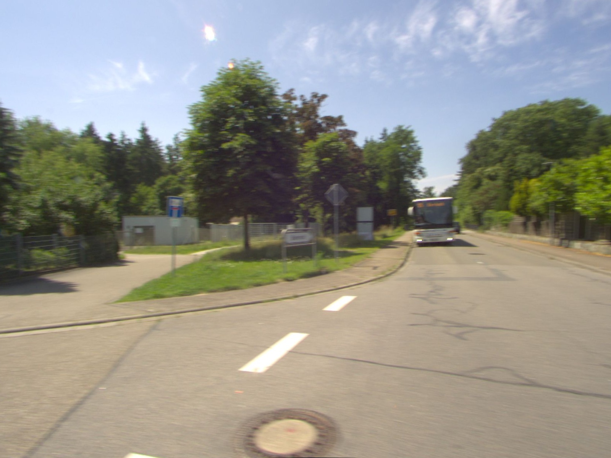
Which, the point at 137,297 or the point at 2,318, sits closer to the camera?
the point at 2,318

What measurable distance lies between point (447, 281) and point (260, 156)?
1128cm

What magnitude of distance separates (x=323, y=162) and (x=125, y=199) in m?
57.3

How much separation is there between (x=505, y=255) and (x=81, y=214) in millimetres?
21261

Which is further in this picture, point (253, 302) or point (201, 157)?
point (201, 157)

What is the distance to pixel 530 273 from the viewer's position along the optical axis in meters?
11.7

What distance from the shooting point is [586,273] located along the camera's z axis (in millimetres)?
11815

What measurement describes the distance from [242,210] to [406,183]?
186ft

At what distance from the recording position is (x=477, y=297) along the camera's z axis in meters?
7.71

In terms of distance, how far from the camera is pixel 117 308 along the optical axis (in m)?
7.31

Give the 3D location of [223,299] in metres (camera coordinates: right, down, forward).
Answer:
(-1.75, 1.43, 7.96)

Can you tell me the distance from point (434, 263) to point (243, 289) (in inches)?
345

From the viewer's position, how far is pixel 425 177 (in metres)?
64.8

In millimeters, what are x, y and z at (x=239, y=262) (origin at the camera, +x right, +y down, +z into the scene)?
(-2820, 1389, 15989)

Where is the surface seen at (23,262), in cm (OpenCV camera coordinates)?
(-1014, 114, 1362)

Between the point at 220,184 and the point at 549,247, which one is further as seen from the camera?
the point at 549,247

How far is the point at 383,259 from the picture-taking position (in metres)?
16.0

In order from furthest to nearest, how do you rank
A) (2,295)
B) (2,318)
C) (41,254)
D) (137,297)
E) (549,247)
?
(549,247) > (41,254) > (2,295) > (137,297) > (2,318)

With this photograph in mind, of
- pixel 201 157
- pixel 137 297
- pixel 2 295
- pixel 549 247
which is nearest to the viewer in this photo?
pixel 137 297

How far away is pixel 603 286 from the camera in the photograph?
9.22 metres

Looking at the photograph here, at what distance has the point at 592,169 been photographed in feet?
54.9

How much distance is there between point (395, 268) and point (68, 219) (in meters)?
15.8

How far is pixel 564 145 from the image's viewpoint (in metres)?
71.4
